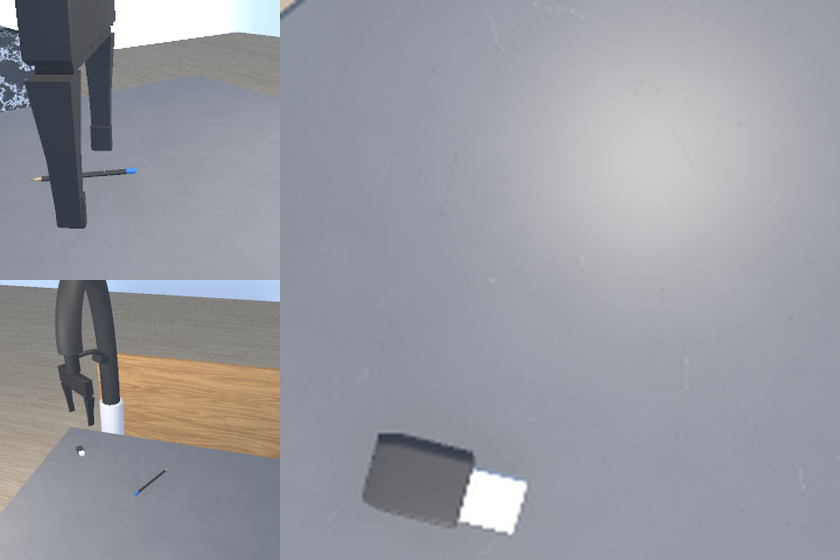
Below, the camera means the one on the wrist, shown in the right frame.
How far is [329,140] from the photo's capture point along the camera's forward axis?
0.27 m

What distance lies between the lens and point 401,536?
29.0 centimetres

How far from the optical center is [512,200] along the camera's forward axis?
0.923 ft

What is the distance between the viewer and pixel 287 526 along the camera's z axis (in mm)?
285
